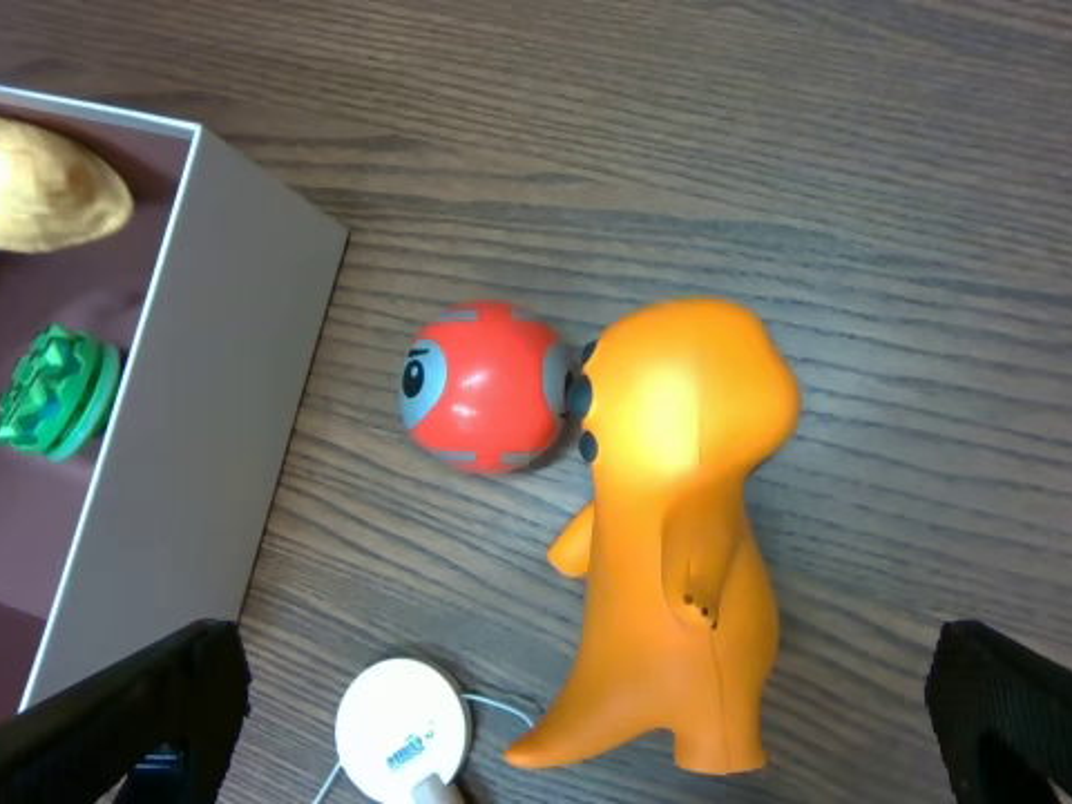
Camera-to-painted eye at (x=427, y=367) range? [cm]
About 22.7 centimeters.
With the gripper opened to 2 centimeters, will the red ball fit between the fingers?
No.
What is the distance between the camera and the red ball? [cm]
About 22.5 centimeters.
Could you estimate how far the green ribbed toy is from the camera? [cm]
About 26.8 centimeters.
